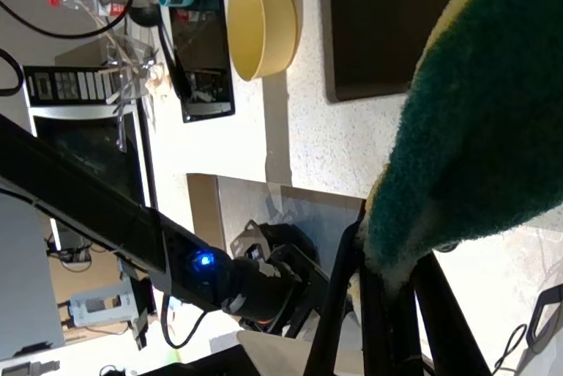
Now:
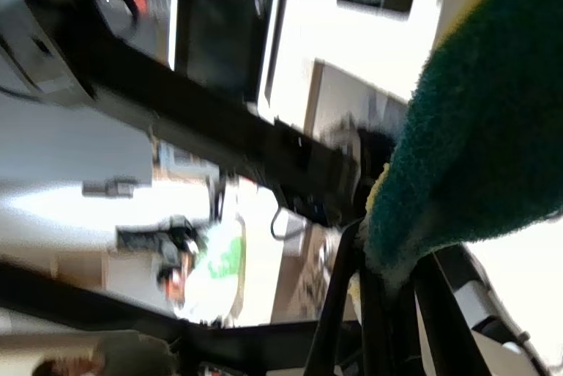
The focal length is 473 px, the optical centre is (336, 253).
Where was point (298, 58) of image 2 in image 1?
[169, 176]
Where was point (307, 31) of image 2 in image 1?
[171, 154]
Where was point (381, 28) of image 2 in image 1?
[220, 131]
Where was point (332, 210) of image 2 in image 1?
[207, 293]
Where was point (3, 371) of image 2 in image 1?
out of view
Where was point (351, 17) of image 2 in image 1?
[198, 131]
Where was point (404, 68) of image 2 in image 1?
[245, 156]
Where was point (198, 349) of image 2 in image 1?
out of view
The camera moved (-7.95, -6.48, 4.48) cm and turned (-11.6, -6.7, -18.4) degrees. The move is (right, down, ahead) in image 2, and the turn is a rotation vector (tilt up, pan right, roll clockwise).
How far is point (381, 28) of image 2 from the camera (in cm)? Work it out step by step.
Same point in image 1: (220, 131)
Lens distortion: small
With the camera's turn undone = (220, 131) rotated by (11.6, 6.7, 18.4) degrees = (332, 2)
Disparity in x = 332 - 381 = -49 px
Pixels from centre = 332 - 336 = -4 px
Depth = (focal length * move right - pixels from centre * move ahead) / disparity = (473 * (-7.95) - (-4) * 4.48) / (-49) = (-3760.35 - (-17.92)) / (-49) = -3742.43 / (-49) = 76.4 cm
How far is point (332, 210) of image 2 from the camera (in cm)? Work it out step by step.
Same point in image 1: (207, 293)
Lens distortion: small
With the camera's turn undone = (207, 293) rotated by (11.6, 6.7, 18.4) degrees = (272, 165)
Disparity in x = 272 - 332 = -60 px
Pixels from centre = 272 - 336 = -64 px
Depth = (focal length * move right - pixels from centre * move ahead) / disparity = (473 * (-7.95) - (-64) * 4.48) / (-60) = (-3760.35 - (-286.72)) / (-60) = -3473.63 / (-60) = 57.9 cm
